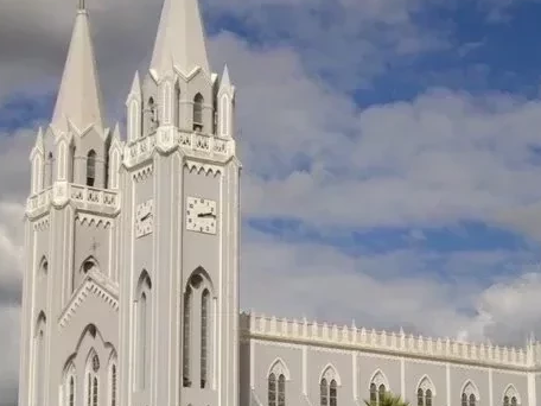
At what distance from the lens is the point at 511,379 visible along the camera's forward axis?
75.8 metres

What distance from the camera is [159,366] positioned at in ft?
197

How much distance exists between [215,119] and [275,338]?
11.2 m

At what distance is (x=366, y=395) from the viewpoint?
70118 millimetres

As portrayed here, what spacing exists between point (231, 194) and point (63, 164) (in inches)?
519

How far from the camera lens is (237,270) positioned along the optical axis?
207ft

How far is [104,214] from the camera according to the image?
73.8 m

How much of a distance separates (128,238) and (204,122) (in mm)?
6438

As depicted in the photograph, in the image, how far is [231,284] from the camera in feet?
206

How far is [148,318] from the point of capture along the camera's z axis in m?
62.0

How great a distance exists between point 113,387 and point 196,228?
29.4 feet

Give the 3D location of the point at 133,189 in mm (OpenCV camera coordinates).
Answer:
(-6430, -638, 65070)

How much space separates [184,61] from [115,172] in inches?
445

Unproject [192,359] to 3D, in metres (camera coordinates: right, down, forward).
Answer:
(-3.45, 6.92, 61.25)

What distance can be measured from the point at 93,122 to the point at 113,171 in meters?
2.81

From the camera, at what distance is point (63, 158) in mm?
73203

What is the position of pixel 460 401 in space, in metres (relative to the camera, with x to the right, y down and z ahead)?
(10.15, 10.59, 73.53)

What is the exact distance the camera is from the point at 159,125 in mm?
63805

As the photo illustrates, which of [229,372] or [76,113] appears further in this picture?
[76,113]
